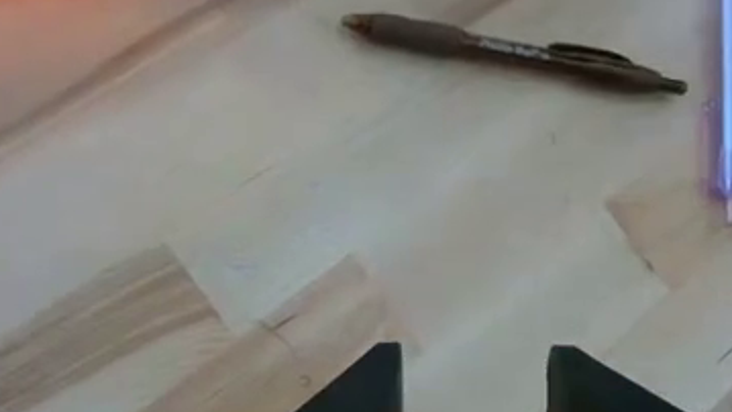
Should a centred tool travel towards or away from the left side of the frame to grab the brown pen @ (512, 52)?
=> away from
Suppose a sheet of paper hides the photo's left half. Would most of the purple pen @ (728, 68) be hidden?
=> no
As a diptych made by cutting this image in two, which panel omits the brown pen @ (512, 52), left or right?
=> left
